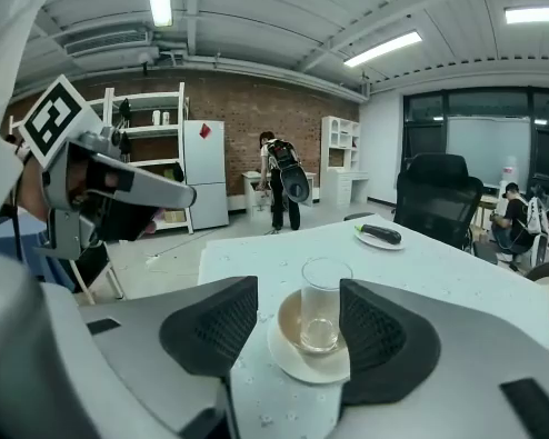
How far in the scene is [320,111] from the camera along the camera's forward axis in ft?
10.085

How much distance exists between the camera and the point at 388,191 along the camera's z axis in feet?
10.334

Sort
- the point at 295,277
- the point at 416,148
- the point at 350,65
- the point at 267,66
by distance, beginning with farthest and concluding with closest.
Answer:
the point at 416,148, the point at 267,66, the point at 350,65, the point at 295,277

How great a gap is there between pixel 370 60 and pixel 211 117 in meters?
2.995

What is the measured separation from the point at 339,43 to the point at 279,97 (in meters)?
1.468

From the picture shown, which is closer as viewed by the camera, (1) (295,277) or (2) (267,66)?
(1) (295,277)

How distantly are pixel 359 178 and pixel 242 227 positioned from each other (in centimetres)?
256.9

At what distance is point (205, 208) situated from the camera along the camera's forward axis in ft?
7.607

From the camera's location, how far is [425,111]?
7.146ft

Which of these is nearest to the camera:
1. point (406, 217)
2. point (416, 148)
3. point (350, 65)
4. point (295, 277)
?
point (295, 277)

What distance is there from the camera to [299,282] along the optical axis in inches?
14.31

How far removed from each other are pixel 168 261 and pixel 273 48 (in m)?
3.402

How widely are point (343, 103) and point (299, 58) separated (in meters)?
1.590

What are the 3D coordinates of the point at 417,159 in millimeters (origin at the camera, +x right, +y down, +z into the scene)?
(839, -338, 742)

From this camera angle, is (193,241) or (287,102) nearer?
(193,241)

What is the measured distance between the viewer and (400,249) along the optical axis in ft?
1.409

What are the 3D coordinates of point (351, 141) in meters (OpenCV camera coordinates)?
(1.723, -1.745, 3.282)

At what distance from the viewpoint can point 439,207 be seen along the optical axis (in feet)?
2.206

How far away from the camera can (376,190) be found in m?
3.425

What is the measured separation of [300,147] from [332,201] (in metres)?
1.301

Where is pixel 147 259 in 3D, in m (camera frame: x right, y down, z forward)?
(-1.409, 0.468, 1.690)

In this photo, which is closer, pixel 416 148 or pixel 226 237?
pixel 226 237

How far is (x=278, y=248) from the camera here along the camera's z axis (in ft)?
1.656
